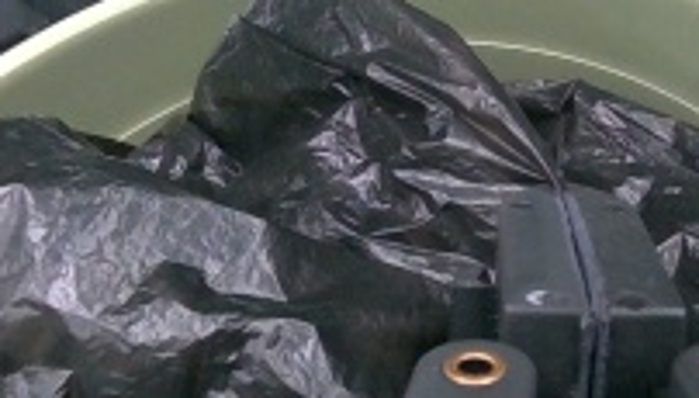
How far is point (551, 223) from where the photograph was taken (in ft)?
0.353

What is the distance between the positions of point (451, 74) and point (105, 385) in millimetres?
92

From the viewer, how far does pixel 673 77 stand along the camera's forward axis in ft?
0.599

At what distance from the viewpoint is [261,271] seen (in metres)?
0.135

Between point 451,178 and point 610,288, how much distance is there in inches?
2.94

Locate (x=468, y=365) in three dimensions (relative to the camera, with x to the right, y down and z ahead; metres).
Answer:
(0.012, 0.017, 0.074)

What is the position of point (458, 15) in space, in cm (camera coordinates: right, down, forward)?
(3.0, -5.0, 20.4)

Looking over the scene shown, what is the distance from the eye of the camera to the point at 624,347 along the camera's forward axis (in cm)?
7.7

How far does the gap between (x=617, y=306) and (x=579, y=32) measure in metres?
0.134

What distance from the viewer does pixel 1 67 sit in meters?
0.188

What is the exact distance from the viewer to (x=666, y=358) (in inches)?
3.00

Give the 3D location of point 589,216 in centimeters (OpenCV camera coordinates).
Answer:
(3.5, 0.3, 10.5)

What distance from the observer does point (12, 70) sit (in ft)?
0.617

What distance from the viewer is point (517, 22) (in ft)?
0.658

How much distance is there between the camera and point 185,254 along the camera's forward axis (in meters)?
0.136

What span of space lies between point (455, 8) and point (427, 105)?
51 millimetres
